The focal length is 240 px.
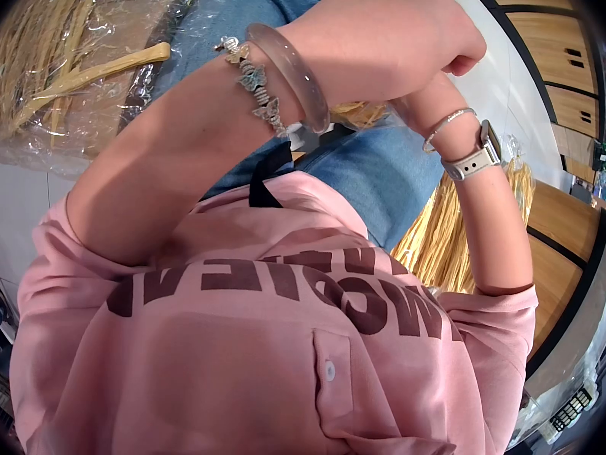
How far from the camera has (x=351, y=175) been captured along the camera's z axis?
363 millimetres

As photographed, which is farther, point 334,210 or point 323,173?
point 323,173

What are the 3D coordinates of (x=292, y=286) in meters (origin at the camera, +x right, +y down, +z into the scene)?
(-0.005, 0.032, 0.125)

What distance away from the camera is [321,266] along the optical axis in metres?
0.189

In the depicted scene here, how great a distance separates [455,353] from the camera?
13.3 centimetres

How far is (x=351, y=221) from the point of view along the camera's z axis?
0.340 m

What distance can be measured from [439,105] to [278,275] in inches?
6.35

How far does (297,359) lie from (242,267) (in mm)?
60

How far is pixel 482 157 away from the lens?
0.127 m

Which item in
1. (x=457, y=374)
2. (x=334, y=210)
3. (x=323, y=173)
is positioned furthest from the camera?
(x=323, y=173)

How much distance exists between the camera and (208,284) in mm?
106

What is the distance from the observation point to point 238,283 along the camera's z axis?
0.111 meters

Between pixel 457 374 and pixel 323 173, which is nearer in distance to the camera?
pixel 457 374

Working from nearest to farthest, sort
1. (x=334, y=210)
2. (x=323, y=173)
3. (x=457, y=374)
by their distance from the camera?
(x=457, y=374)
(x=334, y=210)
(x=323, y=173)

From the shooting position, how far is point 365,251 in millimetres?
205

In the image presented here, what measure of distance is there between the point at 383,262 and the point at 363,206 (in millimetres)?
171

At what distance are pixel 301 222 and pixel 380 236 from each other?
0.197 metres

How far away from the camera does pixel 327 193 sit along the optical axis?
0.327m

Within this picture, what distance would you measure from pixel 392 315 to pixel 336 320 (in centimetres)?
4.3

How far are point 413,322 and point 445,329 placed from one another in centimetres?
3.8

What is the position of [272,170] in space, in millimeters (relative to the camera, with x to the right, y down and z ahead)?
(-39, -74, 296)

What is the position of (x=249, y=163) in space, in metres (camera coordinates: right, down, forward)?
(-0.064, -0.078, 0.273)
